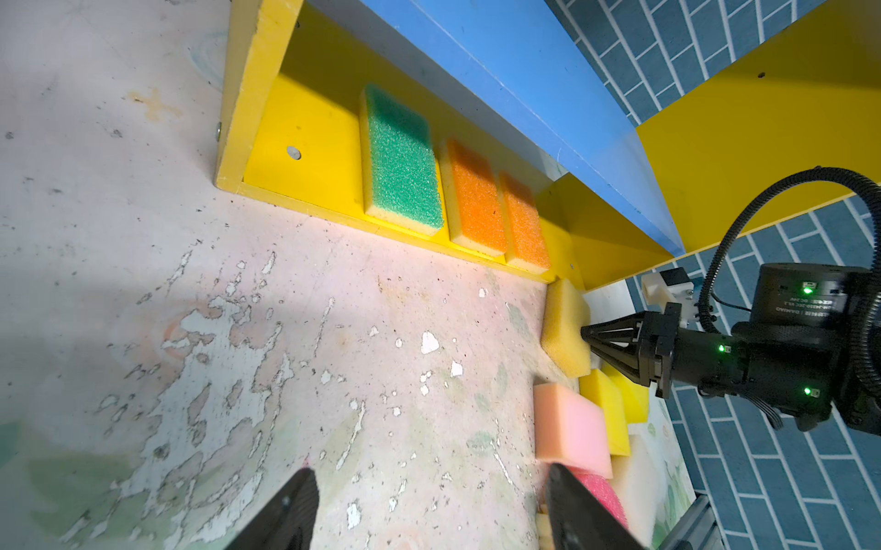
- Trimming the picture from its right side, which would disappear sooner: the green-topped sponge at pixel (402, 193) or the yellow sponge at pixel (567, 314)?
= the yellow sponge
- Is the pink sponge at pixel (570, 420)'s pixel column index in the image lower than the green-topped sponge at pixel (402, 193)'s?
= no
- Stretching a string straight from the camera to each, which of the yellow sponge at pixel (567, 314) or the green-topped sponge at pixel (402, 193) needs less string?
= the green-topped sponge
